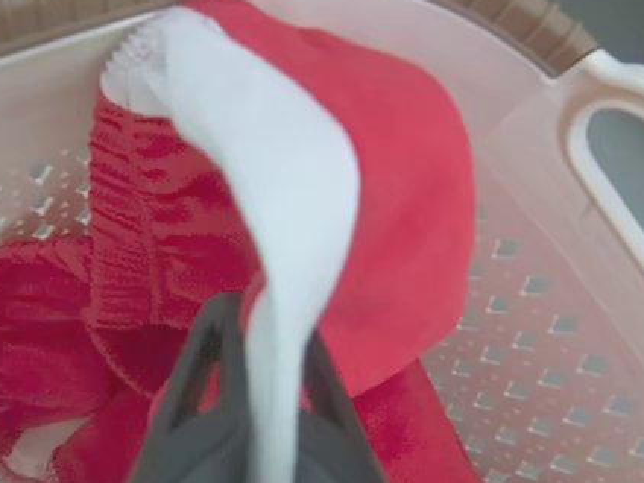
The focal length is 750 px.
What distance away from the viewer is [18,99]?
0.513 ft

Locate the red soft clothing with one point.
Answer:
(413, 195)

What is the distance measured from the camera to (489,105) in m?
0.170

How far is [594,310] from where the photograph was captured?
0.181 metres

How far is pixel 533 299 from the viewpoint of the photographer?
0.191 m

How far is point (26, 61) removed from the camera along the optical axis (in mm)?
146

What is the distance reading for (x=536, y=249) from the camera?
0.604 feet

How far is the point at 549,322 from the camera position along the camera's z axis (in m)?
0.191

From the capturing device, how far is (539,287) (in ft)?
0.618
